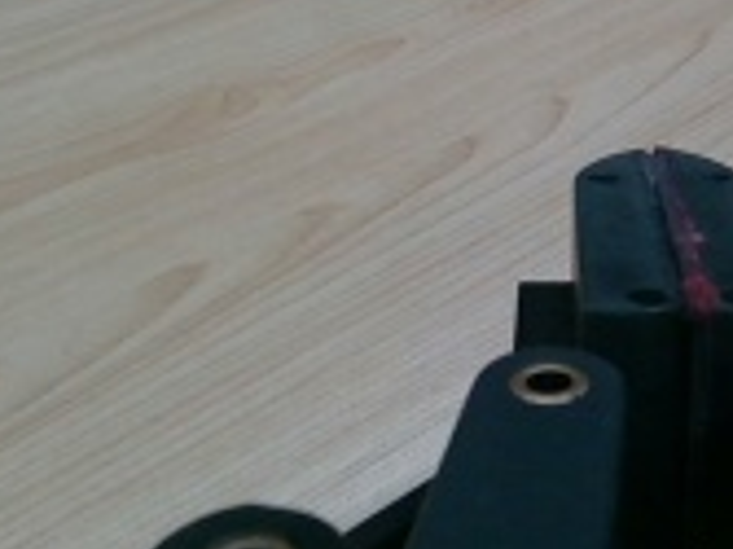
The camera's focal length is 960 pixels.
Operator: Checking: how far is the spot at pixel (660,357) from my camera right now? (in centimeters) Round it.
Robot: ~8 centimeters
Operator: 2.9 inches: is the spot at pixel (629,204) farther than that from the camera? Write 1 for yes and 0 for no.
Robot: 1
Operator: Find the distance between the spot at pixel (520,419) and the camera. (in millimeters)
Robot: ~68 millimeters
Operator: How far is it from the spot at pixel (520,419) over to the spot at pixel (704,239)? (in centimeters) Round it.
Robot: ~3 centimeters
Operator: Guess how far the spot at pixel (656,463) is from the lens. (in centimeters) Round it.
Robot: ~8 centimeters
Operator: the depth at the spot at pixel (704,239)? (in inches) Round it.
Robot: ~3 inches
